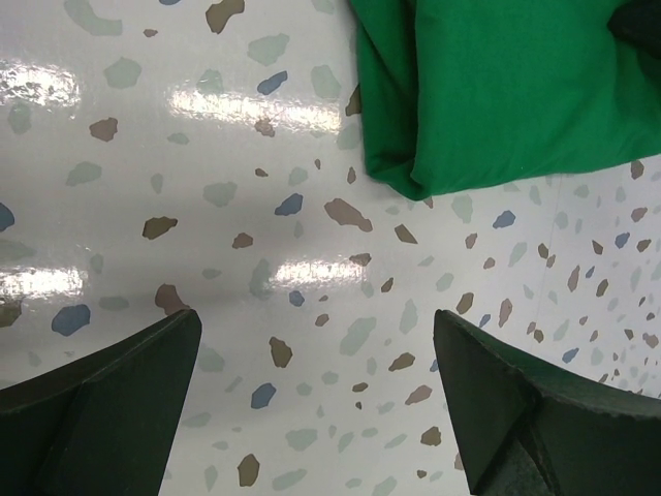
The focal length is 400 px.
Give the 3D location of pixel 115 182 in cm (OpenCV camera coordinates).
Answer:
(-9.3, -2.9, 16.8)

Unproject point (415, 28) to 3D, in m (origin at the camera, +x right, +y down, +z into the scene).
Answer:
(0.036, -0.102, 0.184)

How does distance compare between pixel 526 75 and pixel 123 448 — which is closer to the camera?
pixel 123 448

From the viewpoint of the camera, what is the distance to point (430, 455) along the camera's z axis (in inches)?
11.09

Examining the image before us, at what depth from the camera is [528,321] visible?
29.6cm

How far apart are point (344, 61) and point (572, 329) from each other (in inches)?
10.72

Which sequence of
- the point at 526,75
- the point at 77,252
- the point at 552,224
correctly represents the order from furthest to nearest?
the point at 552,224, the point at 526,75, the point at 77,252

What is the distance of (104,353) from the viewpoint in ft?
0.326

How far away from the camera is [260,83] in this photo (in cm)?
18.4

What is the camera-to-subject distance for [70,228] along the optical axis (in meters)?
0.165

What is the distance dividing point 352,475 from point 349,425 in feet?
0.124

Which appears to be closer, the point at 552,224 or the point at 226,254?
the point at 226,254

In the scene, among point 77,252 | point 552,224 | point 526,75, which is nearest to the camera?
point 77,252

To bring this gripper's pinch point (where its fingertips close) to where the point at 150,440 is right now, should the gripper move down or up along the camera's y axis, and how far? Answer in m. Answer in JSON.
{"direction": "down", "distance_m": 0.026}

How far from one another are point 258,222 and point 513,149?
142mm

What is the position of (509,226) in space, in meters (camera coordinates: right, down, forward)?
(0.115, -0.016, 0.268)

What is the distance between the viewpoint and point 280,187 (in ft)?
0.650

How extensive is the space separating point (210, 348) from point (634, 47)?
0.312 metres

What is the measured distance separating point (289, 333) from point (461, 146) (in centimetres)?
13.1

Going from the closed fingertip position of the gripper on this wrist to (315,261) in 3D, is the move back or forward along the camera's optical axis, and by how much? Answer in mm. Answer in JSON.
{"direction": "forward", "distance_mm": 66}

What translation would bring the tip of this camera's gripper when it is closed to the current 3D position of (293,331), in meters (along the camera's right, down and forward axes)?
(-0.015, 0.019, 0.069)

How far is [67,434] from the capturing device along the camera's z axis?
74 mm

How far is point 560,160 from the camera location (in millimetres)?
246

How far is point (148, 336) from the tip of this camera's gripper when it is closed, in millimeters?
58

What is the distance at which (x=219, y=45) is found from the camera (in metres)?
0.174

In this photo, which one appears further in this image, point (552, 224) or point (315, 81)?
point (552, 224)

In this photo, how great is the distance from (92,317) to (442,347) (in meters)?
0.148
